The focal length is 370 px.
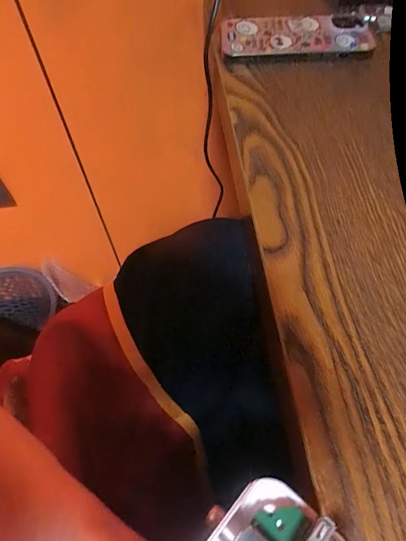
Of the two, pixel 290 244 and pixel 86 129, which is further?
pixel 86 129

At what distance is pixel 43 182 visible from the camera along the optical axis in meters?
0.728

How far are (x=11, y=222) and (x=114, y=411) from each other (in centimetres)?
66.0

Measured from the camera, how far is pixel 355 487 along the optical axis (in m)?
0.162

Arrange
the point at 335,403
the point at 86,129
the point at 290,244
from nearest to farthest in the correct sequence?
the point at 335,403 < the point at 290,244 < the point at 86,129

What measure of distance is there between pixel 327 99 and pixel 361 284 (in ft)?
0.577

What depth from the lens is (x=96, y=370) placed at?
28.9 cm

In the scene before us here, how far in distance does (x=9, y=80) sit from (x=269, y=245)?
1.384 feet

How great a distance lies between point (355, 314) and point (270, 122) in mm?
166

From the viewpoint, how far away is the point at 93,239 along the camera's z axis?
0.923 m

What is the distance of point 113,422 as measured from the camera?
0.295 metres

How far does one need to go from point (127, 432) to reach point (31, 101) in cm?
46.1

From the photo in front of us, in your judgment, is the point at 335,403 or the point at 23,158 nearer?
the point at 335,403

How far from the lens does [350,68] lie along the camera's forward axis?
0.315 meters

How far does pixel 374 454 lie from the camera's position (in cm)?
16.9

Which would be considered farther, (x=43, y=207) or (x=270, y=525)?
(x=43, y=207)

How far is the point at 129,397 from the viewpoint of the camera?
0.293 m

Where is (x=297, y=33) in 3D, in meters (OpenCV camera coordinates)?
(0.085, -0.213, 0.333)

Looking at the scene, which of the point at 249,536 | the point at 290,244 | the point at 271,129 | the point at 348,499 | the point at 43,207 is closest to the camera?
the point at 249,536

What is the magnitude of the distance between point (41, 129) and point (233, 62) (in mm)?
388

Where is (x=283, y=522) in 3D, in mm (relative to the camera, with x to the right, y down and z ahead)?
(33, 102, 150)

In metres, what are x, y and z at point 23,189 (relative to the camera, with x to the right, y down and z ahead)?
(-0.358, -0.163, 0.742)

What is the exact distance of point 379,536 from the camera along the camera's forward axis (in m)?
0.152
